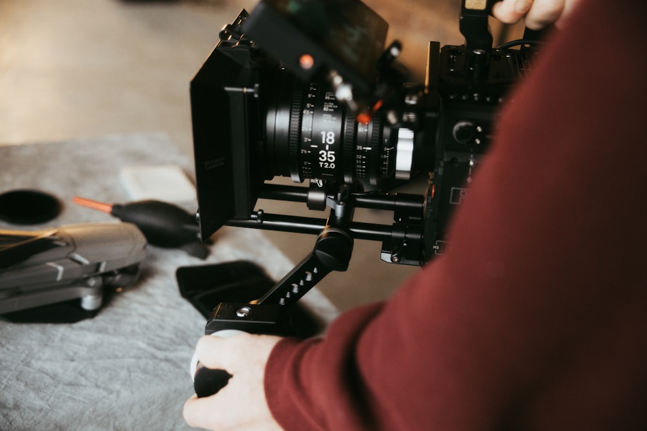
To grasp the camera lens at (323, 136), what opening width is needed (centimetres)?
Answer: 7.9 centimetres
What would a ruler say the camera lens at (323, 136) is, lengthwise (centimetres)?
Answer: 12.4 centimetres
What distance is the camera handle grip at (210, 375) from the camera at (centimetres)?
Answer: 76.5 centimetres
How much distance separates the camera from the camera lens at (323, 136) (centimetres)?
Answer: 80.5 centimetres
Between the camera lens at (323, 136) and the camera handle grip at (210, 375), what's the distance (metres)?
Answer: 0.227 metres
